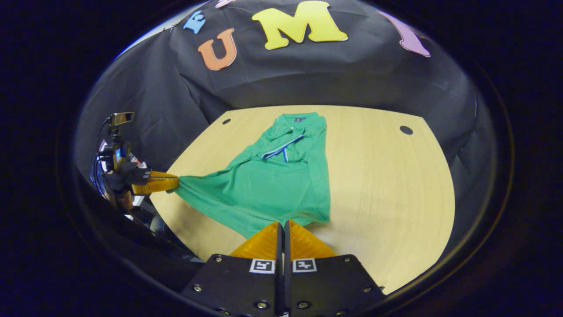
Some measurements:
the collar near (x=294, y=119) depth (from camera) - 517mm.
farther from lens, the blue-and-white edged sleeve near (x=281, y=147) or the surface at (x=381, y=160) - The blue-and-white edged sleeve near (x=281, y=147).
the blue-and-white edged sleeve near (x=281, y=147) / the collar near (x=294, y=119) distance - 187mm.
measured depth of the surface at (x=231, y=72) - 568mm.
